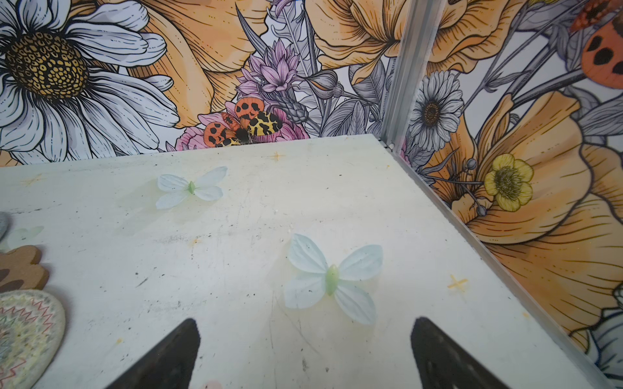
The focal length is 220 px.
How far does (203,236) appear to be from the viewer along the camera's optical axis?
0.256 m

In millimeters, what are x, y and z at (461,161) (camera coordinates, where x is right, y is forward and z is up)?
(238, 330, 62)

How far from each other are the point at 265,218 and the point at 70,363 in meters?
0.197

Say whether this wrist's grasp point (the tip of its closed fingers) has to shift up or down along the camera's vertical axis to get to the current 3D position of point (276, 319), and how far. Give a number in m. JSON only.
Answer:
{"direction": "down", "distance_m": 0.043}

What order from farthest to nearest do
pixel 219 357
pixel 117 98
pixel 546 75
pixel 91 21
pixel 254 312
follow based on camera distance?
pixel 117 98 → pixel 91 21 → pixel 546 75 → pixel 254 312 → pixel 219 357

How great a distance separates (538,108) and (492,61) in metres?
0.083

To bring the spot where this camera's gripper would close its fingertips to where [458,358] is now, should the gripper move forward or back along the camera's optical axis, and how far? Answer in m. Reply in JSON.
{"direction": "back", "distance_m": 0.026}

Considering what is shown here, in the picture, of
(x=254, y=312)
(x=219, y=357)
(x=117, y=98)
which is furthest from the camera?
(x=117, y=98)

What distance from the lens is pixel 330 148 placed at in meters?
0.406

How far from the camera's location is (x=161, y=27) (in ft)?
1.033

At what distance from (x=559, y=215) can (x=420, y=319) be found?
0.833 ft

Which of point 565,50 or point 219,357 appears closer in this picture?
point 219,357

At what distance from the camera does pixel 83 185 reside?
1.079ft

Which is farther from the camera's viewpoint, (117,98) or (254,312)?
(117,98)

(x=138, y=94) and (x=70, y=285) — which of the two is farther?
(x=138, y=94)

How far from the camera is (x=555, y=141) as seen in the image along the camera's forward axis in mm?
220

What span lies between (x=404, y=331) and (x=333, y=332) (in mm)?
60

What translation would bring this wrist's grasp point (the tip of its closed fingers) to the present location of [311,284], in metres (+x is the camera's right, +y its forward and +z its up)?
(0.008, 0.120, -0.022)

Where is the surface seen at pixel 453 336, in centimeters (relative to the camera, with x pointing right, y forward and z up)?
(12.5, 18.3, -10.2)

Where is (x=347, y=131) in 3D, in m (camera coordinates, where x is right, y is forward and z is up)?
(0.092, 0.475, 0.151)

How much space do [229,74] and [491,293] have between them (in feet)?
1.468

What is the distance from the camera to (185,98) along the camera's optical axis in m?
0.376

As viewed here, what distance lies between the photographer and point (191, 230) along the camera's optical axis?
0.262m

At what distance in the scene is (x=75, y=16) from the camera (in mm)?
293

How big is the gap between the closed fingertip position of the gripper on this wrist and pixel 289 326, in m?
0.105

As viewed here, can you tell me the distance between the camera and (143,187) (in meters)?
0.325

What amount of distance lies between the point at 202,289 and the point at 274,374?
9.8 cm
